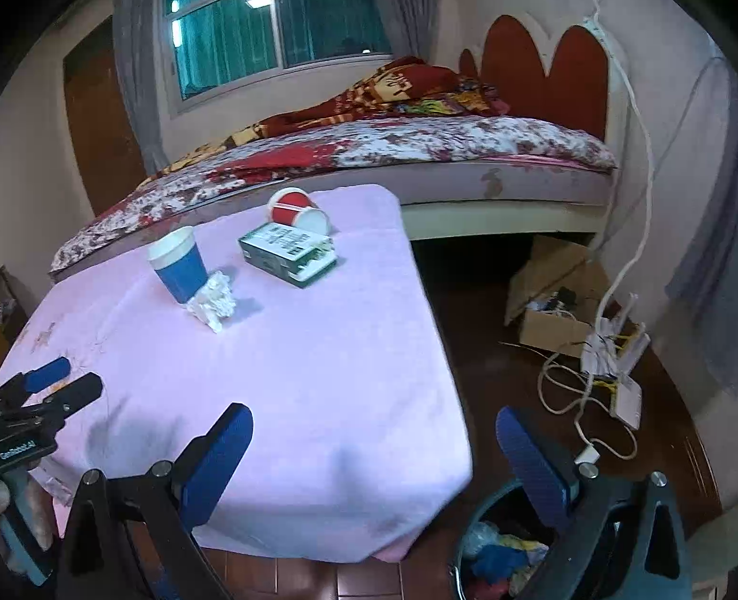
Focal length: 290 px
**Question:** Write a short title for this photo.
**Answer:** Cluttered table in a bedroom

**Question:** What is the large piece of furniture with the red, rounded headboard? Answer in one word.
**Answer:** Bed

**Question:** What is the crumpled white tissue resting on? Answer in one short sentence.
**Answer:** It is resting on a table covered with a pale pink cloth.

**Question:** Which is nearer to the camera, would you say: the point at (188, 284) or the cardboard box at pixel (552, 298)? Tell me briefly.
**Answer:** The point at (188, 284) is closer to the camera.

